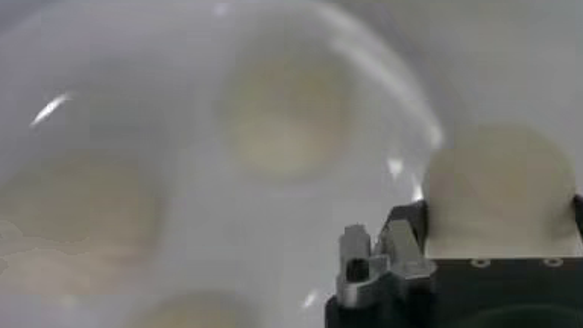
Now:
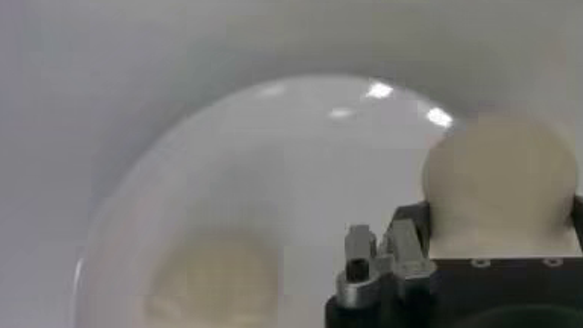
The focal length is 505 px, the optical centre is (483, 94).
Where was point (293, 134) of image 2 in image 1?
[193, 38]
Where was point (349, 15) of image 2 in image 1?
out of view
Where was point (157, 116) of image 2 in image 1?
out of view
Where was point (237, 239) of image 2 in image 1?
[111, 156]
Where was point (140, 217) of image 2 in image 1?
out of view
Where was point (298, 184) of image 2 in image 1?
[195, 99]
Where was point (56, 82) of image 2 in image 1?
out of view
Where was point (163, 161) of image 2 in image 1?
[14, 49]
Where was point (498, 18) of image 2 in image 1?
out of view
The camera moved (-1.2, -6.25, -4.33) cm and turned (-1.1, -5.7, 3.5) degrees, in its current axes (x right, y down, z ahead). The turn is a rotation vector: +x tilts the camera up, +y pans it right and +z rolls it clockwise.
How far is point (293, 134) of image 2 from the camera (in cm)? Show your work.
Same point in image 1: (193, 38)
Lens distortion: small
With the camera's turn undone = (193, 38) rotated by (1.1, 5.7, -3.5) degrees = (253, 47)
Disparity in y = 47 - 134 = -87 px
Pixels from centre = 47 - 94 = -47 px
Depth = (focal length * move down - pixels from centre * move ahead) / disparity = (505 * (-6.25) - (-47) * (-4.33)) / (-87) = (-3156.25 - 203.51) / (-87) = -3359.76 / (-87) = 38.6 cm
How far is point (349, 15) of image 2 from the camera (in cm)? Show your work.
Same point in image 1: out of view, so can't triangulate
Depth ≈ 41.8 cm
